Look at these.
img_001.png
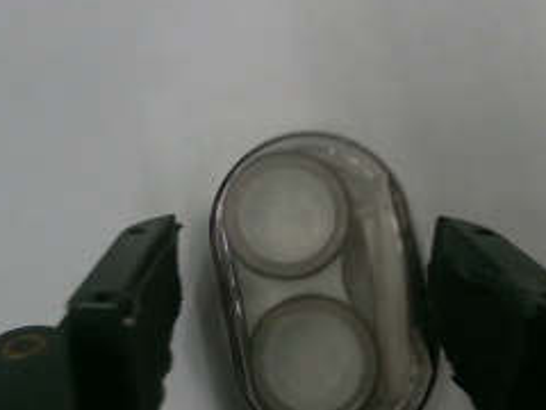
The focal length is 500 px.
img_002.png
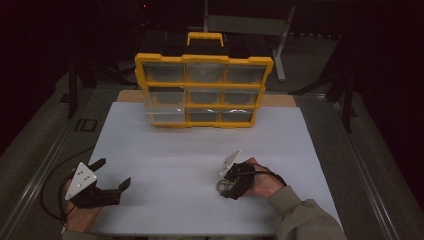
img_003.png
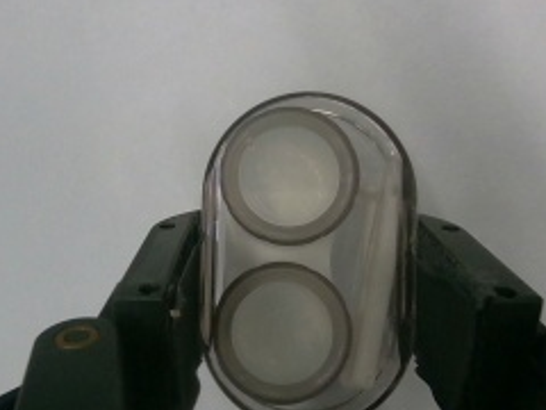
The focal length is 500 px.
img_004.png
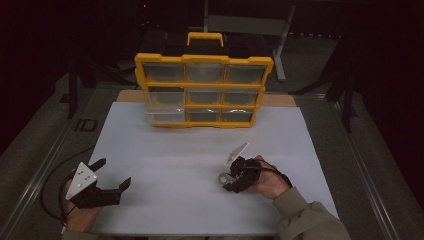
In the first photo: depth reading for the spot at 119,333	2.5 in.
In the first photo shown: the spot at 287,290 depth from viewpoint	4.1 in.
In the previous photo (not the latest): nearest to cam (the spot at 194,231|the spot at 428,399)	The spot at 194,231.
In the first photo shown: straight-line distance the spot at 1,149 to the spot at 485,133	4.8 in.
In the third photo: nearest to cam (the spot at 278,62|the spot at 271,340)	The spot at 271,340.
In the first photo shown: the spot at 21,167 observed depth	5.0 in.
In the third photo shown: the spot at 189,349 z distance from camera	3.2 in.
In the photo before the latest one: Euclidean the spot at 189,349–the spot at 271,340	0.6 in.
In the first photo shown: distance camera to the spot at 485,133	4.9 in.
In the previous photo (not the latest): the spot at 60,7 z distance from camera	6.7 in.
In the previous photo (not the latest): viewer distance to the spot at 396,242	3.3 in.
